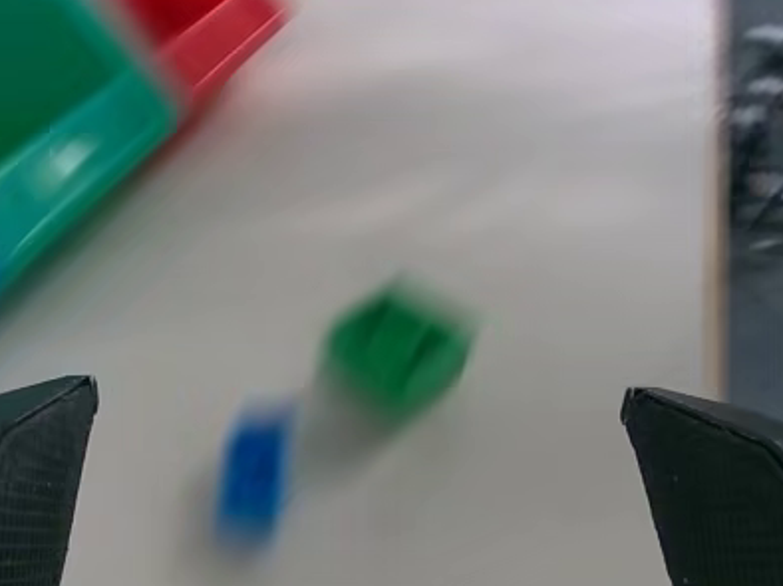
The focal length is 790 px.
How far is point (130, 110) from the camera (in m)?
0.260
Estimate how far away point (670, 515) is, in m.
0.090
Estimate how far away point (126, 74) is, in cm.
26.8
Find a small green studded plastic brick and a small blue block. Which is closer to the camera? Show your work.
Small green studded plastic brick: at (398, 346), depth ≈ 21.8 cm
Small blue block: at (257, 453), depth ≈ 19.4 cm
Compare the depths: 19.4 < 21.8
Closer to the camera: small blue block
